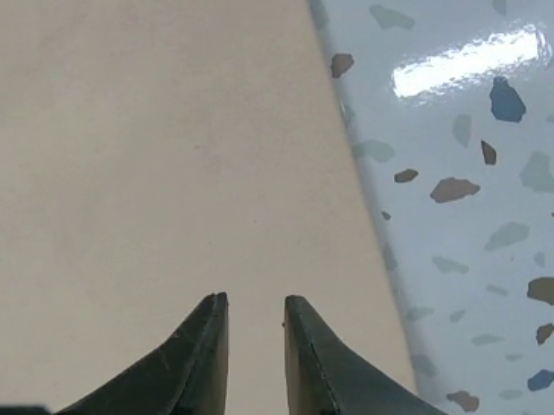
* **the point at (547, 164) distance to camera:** 26 centimetres.
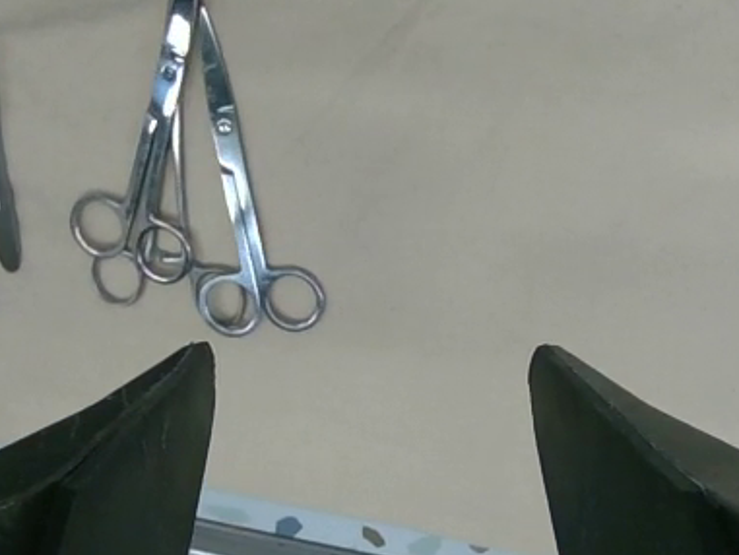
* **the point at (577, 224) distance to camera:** 29 centimetres.
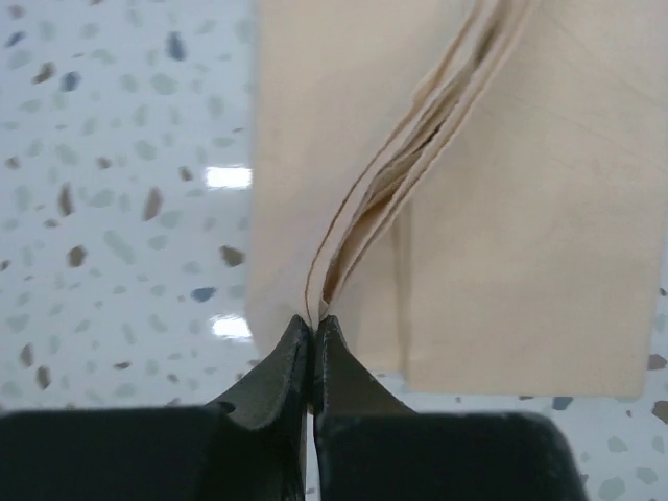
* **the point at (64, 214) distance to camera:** 32 centimetres.
